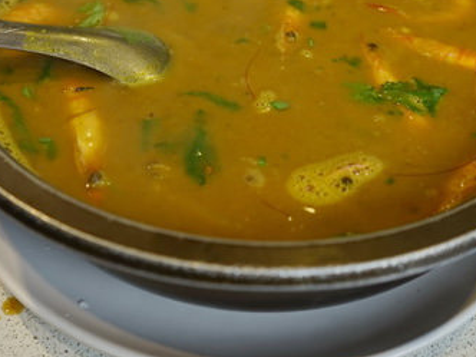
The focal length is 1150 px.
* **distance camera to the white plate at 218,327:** 47.1 cm
